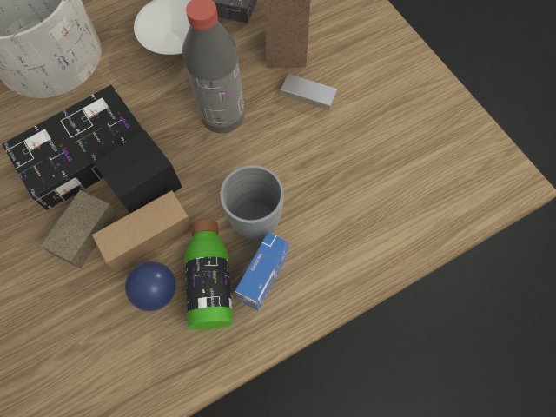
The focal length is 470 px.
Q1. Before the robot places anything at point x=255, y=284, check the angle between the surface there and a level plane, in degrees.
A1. 0

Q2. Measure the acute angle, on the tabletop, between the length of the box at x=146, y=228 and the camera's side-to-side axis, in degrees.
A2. 33

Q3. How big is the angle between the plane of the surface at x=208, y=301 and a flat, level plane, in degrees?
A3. 7

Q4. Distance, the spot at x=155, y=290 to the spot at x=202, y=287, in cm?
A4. 5

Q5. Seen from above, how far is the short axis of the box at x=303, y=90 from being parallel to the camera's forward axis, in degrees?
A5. 22

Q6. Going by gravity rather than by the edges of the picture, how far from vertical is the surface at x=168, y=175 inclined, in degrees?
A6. 0

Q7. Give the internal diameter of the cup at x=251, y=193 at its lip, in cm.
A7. 6

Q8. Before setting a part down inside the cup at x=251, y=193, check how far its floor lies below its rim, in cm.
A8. 8

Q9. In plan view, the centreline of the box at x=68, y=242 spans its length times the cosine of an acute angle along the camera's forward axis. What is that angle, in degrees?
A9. 27

